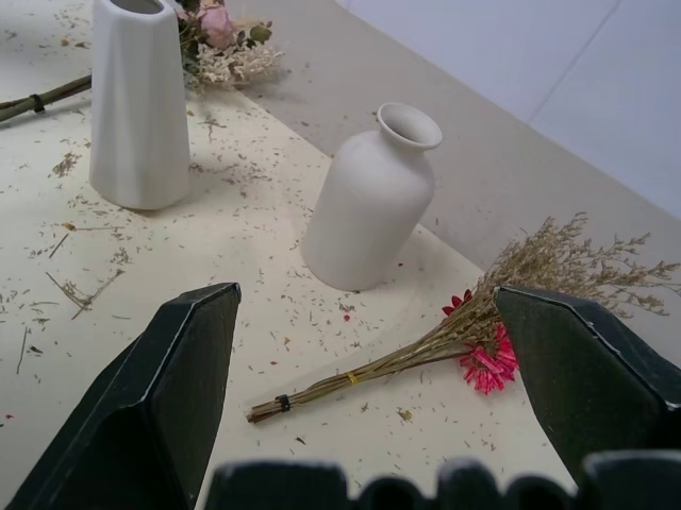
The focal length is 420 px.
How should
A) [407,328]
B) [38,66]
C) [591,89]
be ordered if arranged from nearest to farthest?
1. [407,328]
2. [38,66]
3. [591,89]

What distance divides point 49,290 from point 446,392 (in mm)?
281

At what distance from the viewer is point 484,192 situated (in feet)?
1.68

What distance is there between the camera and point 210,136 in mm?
414

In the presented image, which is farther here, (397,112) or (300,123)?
(300,123)

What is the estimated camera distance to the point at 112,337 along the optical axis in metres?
0.26

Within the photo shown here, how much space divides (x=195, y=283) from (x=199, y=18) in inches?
11.33

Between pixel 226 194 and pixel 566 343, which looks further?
pixel 226 194

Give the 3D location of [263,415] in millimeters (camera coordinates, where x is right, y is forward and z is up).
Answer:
(-44, 254, -99)

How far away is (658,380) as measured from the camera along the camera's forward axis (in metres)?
0.06

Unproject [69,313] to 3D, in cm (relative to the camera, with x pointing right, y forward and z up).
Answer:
(-16.6, 25.8, -3.8)

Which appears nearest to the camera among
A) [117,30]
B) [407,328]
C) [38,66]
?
[117,30]

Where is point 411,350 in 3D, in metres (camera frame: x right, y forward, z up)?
(0.054, 0.299, -0.069)

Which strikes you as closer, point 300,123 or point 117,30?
point 117,30

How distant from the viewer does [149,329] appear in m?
0.07

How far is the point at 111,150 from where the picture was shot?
0.29m

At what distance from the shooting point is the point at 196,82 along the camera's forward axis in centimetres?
44.3

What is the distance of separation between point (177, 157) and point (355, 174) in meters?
0.14

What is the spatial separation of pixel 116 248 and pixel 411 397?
0.777 ft

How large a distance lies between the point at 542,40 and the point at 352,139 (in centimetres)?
49.7

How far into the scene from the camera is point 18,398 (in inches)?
8.70

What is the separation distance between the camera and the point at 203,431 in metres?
0.08

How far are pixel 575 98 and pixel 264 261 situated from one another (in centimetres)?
56.0
